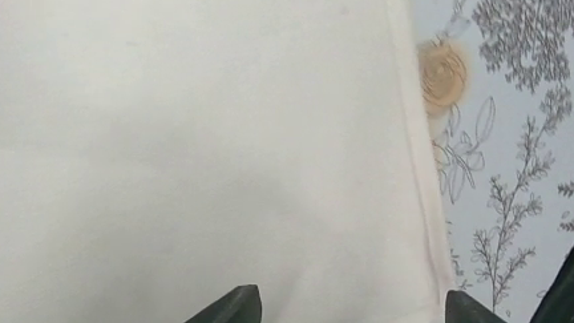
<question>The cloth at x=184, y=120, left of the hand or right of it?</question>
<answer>left</answer>
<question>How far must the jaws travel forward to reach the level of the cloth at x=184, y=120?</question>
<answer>7.4cm</answer>
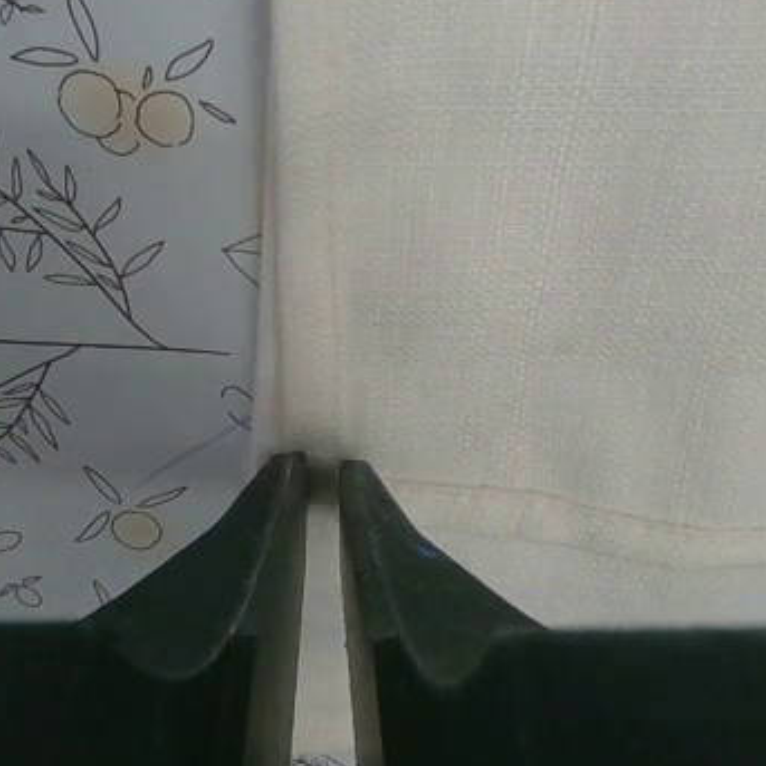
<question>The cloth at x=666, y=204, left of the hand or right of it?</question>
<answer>right</answer>
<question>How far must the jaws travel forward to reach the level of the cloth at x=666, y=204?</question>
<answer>2.1cm</answer>
